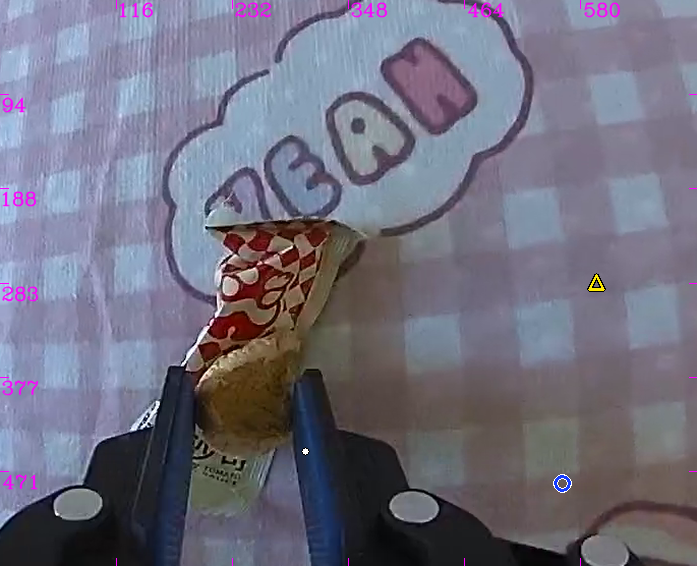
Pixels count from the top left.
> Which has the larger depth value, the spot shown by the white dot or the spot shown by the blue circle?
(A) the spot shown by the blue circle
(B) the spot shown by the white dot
(A)
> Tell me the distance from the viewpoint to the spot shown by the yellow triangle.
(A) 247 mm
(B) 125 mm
(B)
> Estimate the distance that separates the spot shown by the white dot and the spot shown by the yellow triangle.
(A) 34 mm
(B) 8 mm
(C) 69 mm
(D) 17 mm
(C)
